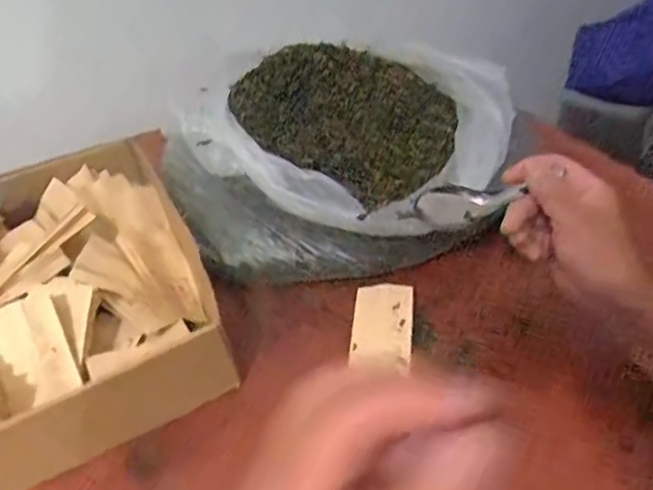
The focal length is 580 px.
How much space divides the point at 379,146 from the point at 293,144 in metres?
0.088

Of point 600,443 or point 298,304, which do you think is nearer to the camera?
point 600,443

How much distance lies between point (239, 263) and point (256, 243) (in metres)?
0.024

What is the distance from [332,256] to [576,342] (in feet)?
0.713

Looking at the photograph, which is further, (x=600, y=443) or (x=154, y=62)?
(x=154, y=62)

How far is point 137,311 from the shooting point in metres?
0.506

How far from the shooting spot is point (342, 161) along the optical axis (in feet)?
1.930

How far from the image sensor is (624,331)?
0.422 m

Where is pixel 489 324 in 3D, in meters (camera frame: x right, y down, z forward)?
(0.134, 0.065, 0.477)

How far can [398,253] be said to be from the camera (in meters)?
0.517

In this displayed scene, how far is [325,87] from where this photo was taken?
591 mm

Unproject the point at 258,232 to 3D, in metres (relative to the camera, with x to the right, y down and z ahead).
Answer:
(-0.063, -0.012, 0.538)

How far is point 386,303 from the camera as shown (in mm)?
510

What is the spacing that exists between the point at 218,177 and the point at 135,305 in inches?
5.46

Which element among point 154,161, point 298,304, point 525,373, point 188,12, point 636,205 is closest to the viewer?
point 636,205

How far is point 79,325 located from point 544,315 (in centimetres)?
36.5

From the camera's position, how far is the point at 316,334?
50.9 centimetres

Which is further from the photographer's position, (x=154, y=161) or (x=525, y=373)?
(x=154, y=161)

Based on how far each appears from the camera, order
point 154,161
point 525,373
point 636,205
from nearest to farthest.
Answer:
point 636,205 → point 525,373 → point 154,161

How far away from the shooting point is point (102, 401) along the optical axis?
422mm

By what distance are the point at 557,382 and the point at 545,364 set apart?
16 mm

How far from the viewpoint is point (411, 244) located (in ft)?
1.650

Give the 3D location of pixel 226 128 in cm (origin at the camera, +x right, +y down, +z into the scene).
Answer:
(-9.2, -10.7, 53.5)
